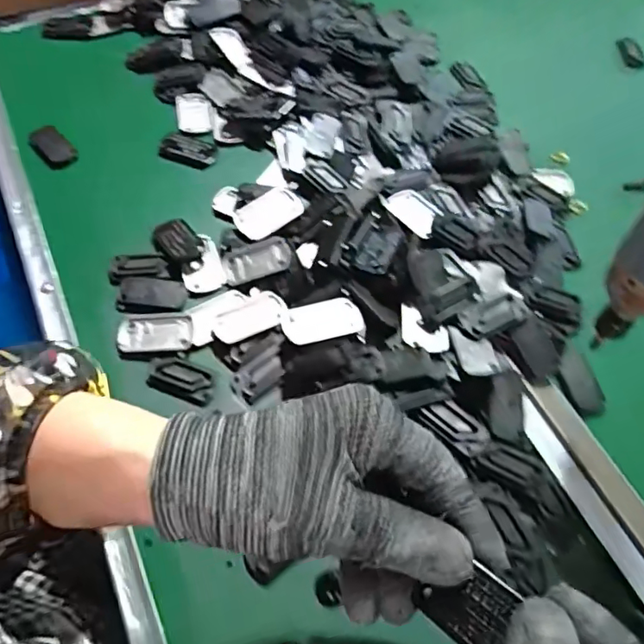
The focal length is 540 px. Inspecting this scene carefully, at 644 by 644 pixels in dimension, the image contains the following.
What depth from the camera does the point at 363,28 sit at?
54.0 centimetres

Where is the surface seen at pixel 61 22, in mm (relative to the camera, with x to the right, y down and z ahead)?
(-269, -309, 560)

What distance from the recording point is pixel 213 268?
41.5 centimetres

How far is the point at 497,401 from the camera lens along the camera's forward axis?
0.356 m

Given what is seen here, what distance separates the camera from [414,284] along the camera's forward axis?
37.9 cm

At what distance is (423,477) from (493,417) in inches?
6.12

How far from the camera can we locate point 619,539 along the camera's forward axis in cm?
31.7

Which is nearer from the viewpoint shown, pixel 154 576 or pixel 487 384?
pixel 154 576

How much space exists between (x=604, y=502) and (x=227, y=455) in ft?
0.853

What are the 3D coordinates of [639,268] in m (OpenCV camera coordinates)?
(0.153, -0.026, 0.261)

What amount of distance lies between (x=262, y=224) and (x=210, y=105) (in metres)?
0.165

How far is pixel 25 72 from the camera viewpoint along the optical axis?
1.790ft

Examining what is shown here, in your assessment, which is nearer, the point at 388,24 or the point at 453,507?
the point at 453,507

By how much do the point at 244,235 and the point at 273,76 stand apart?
0.191 m

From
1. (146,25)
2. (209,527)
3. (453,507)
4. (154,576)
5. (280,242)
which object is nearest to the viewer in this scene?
(209,527)

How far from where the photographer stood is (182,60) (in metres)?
0.529

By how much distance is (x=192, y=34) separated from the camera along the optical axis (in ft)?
1.766

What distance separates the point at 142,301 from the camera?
39.1 cm

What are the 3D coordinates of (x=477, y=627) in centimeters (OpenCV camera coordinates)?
(5.7, 11.1, 19.8)

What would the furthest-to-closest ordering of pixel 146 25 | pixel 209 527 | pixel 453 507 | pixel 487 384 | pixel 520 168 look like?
pixel 146 25, pixel 520 168, pixel 487 384, pixel 453 507, pixel 209 527

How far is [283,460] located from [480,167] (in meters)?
0.341

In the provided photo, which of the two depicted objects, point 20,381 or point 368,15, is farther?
point 368,15

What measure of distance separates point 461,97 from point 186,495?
0.483 metres
